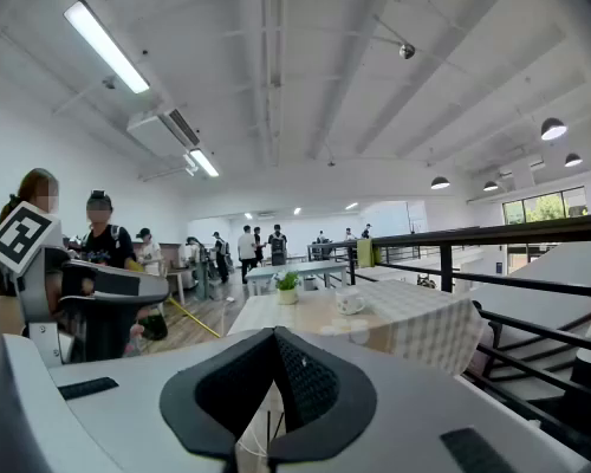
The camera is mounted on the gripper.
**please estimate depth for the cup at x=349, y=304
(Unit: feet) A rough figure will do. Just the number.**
2

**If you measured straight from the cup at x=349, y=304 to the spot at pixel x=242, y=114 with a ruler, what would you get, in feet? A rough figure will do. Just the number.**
11

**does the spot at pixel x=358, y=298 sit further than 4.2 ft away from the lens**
No

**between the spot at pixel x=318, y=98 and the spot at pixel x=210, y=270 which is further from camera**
spot at pixel x=210, y=270

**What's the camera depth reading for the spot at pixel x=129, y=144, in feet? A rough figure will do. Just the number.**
7

